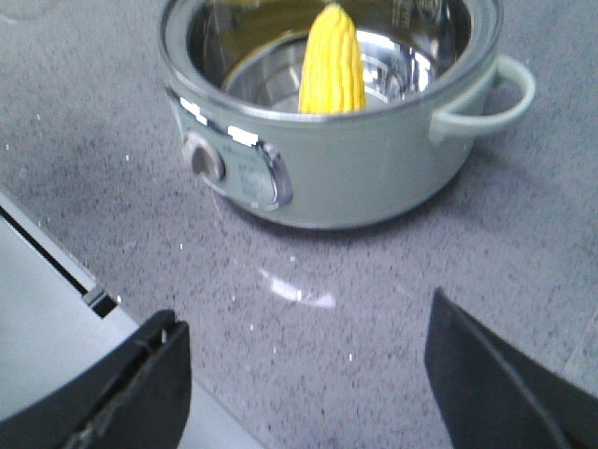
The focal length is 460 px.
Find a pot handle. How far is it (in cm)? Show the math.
Pixel: (447, 123)
Edges: (451, 136), (528, 69)
Size in pixels = √((528 - 451)² + (136 - 69)²) = 102 px
Real size ≈ 6.6 cm
Depth = focal length × real size / size in pixels = 460 × 6.6 / 102 = 29.8 cm
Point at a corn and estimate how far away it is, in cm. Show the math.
Pixel: (333, 88)
Edges: (305, 58), (360, 58)
Size in pixels = 360 - 305 = 55 px
Real size ≈ 4.4 cm
Depth = focal length × real size / size in pixels = 460 × 4.4 / 55 = 36.8 cm
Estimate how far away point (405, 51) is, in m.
0.394
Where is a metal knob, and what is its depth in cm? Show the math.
Pixel: (200, 152)
Edges: (187, 133), (217, 180)
Size in pixels = √((217 - 187)² + (180 - 133)²) = 56 px
Real size ≈ 3.7 cm
Depth = focal length × real size / size in pixels = 460 × 3.7 / 56 = 30.4 cm
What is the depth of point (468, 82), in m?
0.275
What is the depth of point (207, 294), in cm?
35.2
